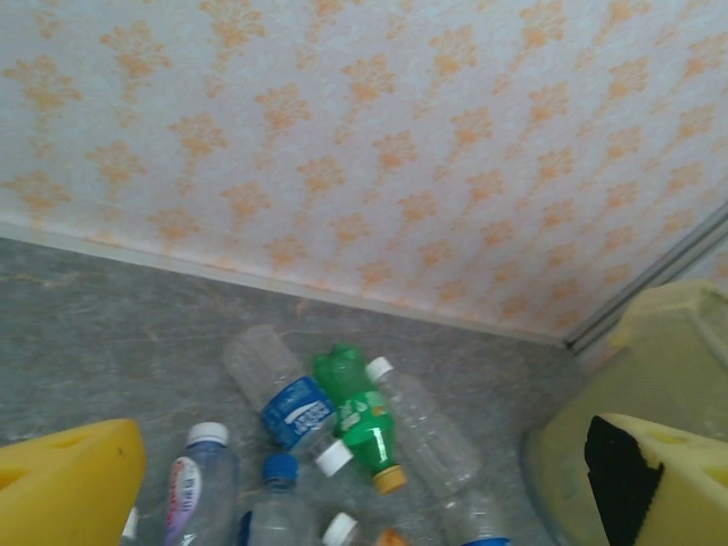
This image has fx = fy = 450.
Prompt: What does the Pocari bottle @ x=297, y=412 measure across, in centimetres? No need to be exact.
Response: Around 6 centimetres, I'd say.

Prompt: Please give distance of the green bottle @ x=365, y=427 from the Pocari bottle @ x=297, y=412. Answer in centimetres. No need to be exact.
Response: Approximately 7 centimetres.

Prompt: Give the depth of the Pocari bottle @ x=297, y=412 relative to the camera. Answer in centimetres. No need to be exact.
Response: It's about 41 centimetres away.

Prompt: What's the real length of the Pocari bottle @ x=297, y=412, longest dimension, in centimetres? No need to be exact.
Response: About 16 centimetres, I think.

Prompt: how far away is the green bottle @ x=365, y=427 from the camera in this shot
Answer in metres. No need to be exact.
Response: It's 0.45 metres away.

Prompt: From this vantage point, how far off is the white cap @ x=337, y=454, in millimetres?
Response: Estimated at 418 millimetres.

